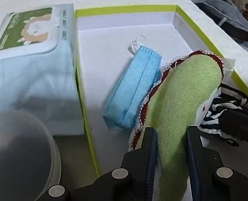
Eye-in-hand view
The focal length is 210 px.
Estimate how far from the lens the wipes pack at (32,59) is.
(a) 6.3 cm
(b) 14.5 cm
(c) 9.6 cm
b
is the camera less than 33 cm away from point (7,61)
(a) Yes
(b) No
a
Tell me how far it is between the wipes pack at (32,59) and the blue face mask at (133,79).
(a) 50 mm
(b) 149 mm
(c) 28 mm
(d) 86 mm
d
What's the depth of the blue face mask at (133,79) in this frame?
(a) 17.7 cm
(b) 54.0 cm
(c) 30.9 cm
a
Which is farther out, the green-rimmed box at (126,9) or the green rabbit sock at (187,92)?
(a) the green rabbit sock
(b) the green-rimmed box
b
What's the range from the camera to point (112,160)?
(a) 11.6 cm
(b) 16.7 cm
b
